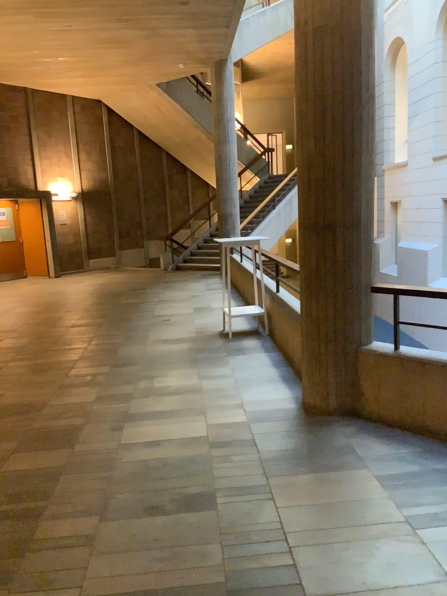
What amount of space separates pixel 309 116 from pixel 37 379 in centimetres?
337

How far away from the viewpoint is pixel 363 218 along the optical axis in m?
3.44

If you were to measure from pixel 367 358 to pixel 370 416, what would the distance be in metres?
0.41

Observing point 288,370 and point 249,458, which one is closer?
point 249,458

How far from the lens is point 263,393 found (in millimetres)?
4121

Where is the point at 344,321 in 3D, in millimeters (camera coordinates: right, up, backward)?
(860, -210, -3496)

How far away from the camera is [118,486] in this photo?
9.16 feet

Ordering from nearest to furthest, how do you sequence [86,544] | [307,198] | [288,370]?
[86,544]
[307,198]
[288,370]

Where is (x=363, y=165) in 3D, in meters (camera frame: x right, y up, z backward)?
(0.95, 0.85, -3.34)

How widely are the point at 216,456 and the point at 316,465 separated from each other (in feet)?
2.02

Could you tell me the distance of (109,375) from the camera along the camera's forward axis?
4715 mm

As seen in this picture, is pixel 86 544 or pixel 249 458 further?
pixel 249 458

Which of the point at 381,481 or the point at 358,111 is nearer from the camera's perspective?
the point at 381,481

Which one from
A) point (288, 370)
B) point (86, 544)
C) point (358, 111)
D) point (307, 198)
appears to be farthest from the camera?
point (288, 370)

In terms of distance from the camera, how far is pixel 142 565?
2.16 meters

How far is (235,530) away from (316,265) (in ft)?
6.22

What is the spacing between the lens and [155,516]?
2.49m

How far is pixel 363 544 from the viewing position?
2227 mm

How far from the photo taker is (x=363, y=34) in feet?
10.4

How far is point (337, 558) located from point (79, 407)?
2.48 meters

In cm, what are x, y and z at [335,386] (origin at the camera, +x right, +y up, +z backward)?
(81, -69, -358)

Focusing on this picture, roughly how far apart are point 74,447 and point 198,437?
824mm

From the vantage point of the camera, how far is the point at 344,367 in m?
3.56
